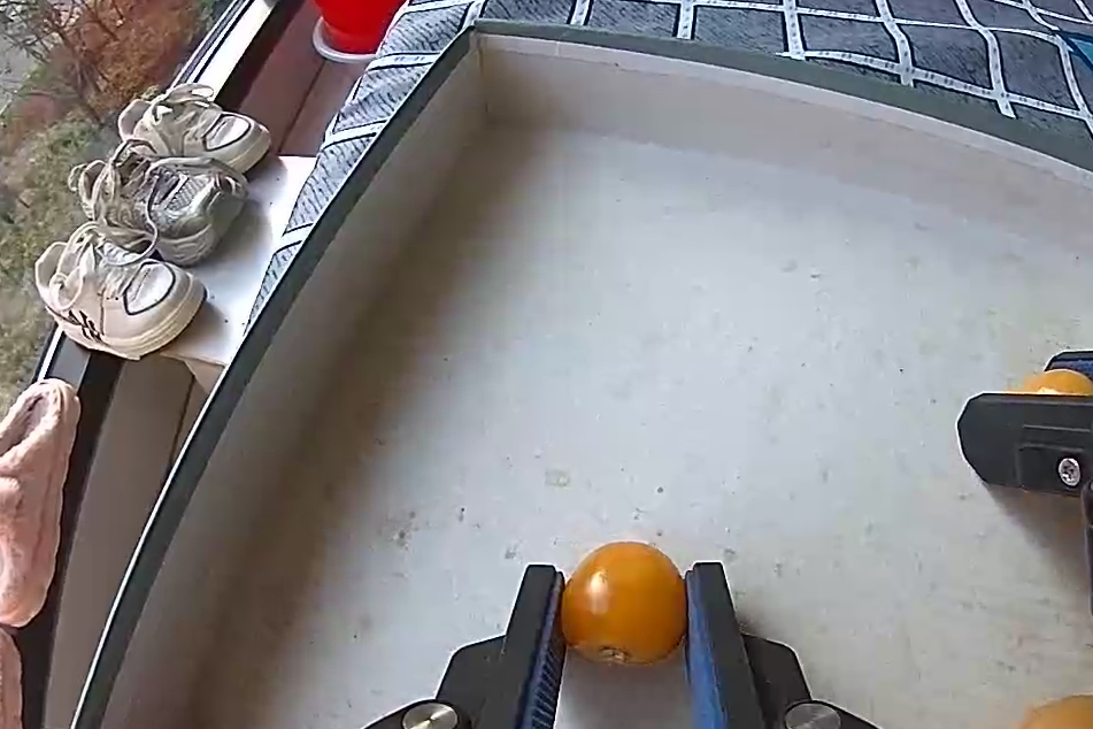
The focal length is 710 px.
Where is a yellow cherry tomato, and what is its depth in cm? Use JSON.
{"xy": [622, 600], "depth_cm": 11.3}
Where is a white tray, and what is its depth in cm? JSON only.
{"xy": [699, 309], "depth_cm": 16.5}
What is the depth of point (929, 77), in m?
0.21
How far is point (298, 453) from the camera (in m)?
0.14
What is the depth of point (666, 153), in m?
0.19
